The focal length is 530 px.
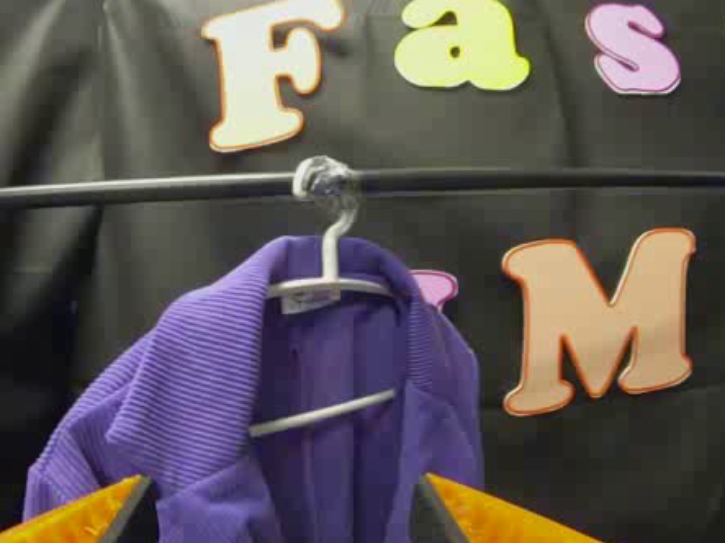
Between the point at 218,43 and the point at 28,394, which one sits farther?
the point at 218,43

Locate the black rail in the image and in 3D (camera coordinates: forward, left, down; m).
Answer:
[283, 182], at (0.325, 0.049, -0.064)

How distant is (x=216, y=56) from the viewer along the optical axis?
861 mm

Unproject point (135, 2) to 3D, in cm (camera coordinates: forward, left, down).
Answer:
(92.1, 47.8, -66.9)

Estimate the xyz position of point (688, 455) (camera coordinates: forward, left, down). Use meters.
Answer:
(0.711, -0.561, 0.354)

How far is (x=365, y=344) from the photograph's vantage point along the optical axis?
36.2 cm

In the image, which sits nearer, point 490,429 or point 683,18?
point 490,429

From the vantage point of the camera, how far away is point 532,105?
80.2 cm

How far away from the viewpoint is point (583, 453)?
0.702m

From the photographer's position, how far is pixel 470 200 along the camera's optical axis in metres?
0.748

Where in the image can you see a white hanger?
[331, 287]

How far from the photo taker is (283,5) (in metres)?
0.860

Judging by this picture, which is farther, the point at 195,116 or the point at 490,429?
the point at 195,116

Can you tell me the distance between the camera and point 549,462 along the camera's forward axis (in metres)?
0.698

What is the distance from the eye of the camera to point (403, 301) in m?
0.361

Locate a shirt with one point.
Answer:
(288, 498)

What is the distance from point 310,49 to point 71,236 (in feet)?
1.796

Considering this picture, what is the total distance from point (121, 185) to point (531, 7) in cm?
88.9

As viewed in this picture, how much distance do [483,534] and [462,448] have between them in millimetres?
250

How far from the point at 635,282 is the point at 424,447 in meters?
0.550
